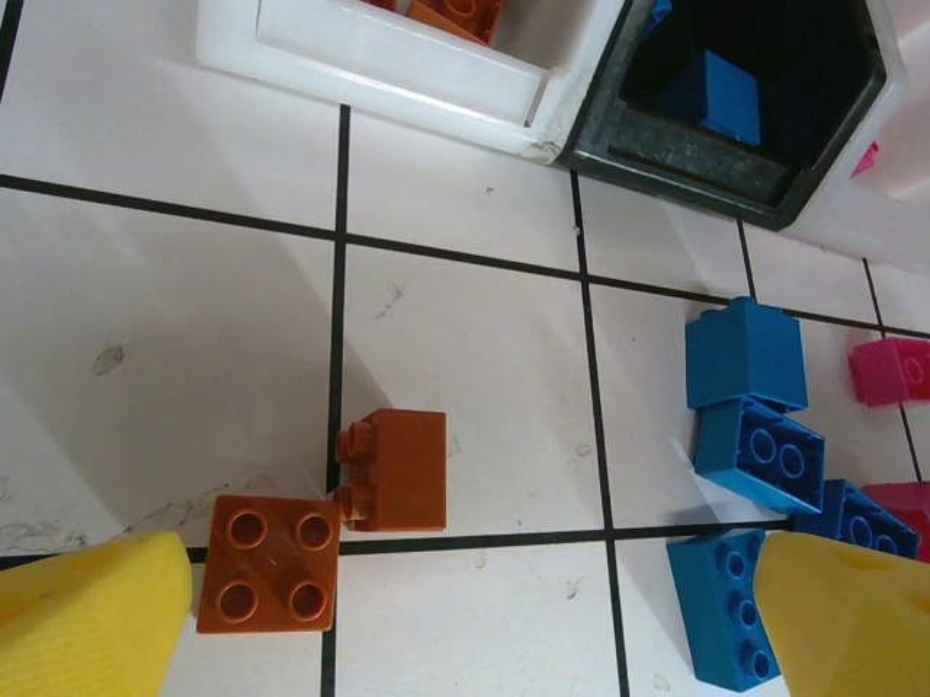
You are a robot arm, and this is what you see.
Prompt: If the goal is clearance from the black container @ x=811, y=54, is the correct sideways move for the gripper right or left?
Response: left

Prompt: Relative to the orange-brown lego @ x=272, y=555, is the gripper on the right? True or false?
Response: true

Prompt: what move in the camera's directions, left/right, up/down and forward/back, gets the blue lego @ x=712, y=565 to where the black container @ x=811, y=54 is? In cm, please.
Response: right by 6.2 centimetres, up by 20.3 centimetres and forward by 4.4 centimetres

Prompt: Seen from the camera, does the orange-brown lego @ x=272, y=555 have to move closer or farther to get over to the black container @ x=811, y=54?
Response: farther

Prompt: in the photo, does the black container @ x=811, y=54 have to go down or up to get to the orange-brown lego @ x=272, y=555?
Response: down

